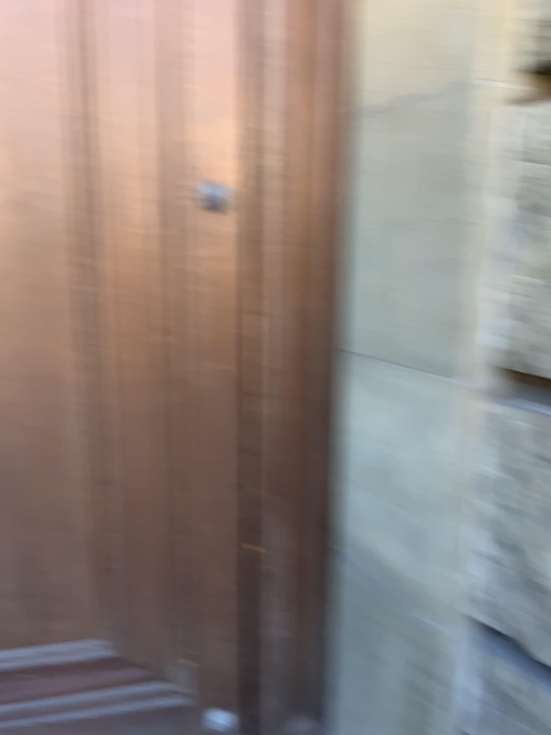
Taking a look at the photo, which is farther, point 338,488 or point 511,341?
point 338,488

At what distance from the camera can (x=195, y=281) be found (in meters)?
1.33

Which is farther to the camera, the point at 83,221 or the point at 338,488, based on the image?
the point at 338,488

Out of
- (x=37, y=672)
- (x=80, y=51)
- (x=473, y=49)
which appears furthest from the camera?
(x=37, y=672)

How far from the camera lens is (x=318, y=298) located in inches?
54.5

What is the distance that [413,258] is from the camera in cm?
122

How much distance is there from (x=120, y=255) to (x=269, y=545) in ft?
2.45

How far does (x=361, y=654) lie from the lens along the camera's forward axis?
1.50 metres

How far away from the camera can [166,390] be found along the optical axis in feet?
4.46

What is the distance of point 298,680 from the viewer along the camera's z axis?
5.12ft

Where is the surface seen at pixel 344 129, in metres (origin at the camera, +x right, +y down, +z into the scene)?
(0.15, -0.51, 1.34)

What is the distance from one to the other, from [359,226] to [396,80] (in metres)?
0.30

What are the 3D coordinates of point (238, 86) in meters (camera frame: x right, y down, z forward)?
(-0.08, -0.57, 1.26)

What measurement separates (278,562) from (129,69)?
3.68ft

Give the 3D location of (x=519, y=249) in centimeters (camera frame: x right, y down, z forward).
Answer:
(41, -20, 105)

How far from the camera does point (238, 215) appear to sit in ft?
4.32

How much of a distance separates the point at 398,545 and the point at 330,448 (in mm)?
273

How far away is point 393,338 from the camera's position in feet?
4.27

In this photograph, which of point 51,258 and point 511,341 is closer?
point 511,341

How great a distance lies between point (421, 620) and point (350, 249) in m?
0.81

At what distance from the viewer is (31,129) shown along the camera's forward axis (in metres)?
1.21

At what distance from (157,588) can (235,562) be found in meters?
0.19

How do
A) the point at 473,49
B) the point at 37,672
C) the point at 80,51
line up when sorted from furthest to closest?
the point at 37,672
the point at 80,51
the point at 473,49
